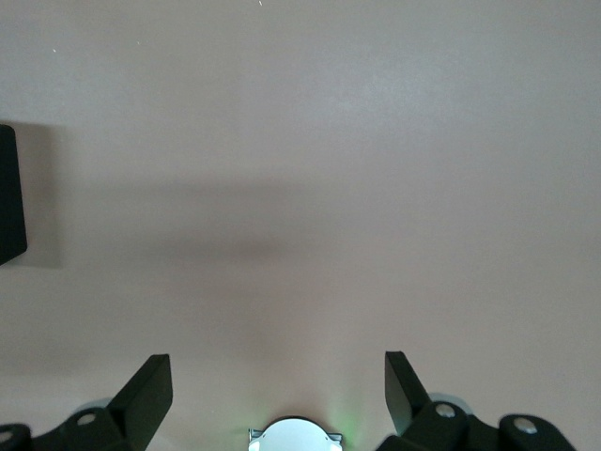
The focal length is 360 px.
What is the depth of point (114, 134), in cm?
59.1
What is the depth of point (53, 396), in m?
0.732
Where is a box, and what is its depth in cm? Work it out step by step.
Pixel: (7, 193)
Endpoints: (14, 131), (14, 257)
Size in pixels = 257 - 131 = 126 px
Real size ~ 21.1 cm
Depth = focal length * real size / size in pixels = 360 * 21.1 / 126 = 60.3 cm
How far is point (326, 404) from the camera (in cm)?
70.7
